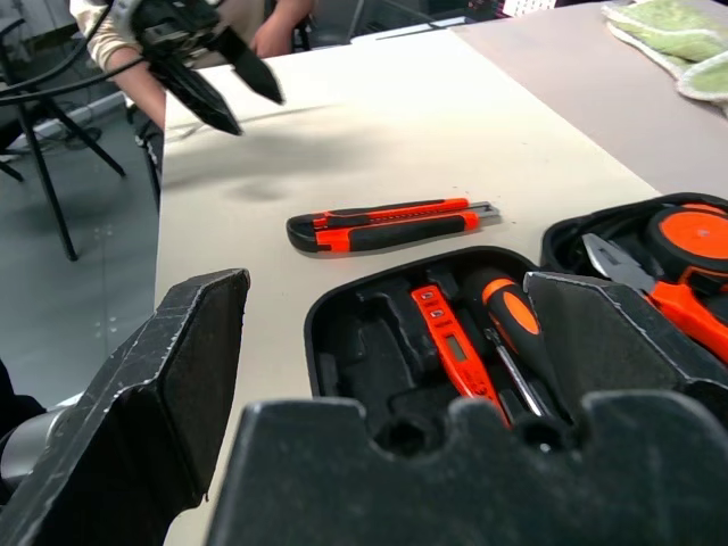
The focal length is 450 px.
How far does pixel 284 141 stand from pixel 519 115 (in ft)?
0.76

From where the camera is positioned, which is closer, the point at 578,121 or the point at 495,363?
the point at 495,363

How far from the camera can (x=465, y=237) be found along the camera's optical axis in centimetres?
32.6

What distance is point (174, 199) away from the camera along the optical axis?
1.264 ft

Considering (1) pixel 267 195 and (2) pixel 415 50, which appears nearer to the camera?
(1) pixel 267 195

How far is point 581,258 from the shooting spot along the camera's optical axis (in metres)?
0.27

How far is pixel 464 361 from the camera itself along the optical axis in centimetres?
22.8

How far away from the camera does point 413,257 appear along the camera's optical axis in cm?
31.5

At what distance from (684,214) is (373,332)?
0.673 feet

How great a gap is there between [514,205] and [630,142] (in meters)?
0.15

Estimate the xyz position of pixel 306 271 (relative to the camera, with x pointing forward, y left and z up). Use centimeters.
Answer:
(31.3, 3.7, -0.1)

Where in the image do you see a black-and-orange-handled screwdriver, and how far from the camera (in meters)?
(516,334), 0.236 meters

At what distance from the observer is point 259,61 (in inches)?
15.49

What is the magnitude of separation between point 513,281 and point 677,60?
0.42 m

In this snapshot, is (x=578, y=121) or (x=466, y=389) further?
(x=578, y=121)

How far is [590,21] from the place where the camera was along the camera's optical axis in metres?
0.64

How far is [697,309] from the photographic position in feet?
0.75

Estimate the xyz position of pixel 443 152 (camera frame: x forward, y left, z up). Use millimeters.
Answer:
(409, -74, 105)

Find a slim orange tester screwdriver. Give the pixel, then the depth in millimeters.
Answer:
[448,352], 232 millimeters
